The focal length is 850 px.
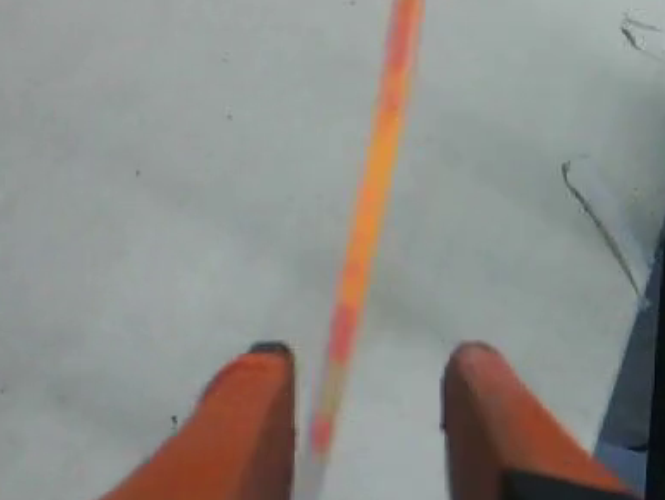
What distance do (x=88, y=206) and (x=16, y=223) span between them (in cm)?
2.9

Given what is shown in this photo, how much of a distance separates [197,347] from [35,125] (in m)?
0.122

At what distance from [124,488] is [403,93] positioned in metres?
0.356

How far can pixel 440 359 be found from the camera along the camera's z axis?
0.379 m

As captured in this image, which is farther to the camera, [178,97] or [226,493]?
[178,97]

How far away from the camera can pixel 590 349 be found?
1.297ft

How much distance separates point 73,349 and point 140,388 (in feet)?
0.102

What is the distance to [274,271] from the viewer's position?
0.377 m

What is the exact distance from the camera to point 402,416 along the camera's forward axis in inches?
14.49

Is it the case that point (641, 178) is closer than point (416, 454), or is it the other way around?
point (416, 454)

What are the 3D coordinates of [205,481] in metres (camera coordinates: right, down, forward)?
(-0.012, 0.021, 0.082)

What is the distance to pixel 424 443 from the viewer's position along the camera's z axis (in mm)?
366

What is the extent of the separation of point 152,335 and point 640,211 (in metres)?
0.245

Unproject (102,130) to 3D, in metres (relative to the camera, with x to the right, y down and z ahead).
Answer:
(-0.103, -0.054, 0.382)

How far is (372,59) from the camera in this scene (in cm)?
42.2

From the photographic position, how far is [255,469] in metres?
0.090

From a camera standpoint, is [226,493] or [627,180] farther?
[627,180]

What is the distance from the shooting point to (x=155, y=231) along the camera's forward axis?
372 millimetres

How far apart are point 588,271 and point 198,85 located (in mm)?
207

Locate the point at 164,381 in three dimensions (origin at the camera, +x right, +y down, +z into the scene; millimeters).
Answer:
(-68, 53, 354)

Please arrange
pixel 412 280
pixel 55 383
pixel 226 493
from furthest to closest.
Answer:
pixel 412 280 > pixel 55 383 > pixel 226 493

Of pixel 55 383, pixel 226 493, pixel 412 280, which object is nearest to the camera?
pixel 226 493

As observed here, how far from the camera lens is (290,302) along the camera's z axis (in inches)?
14.72
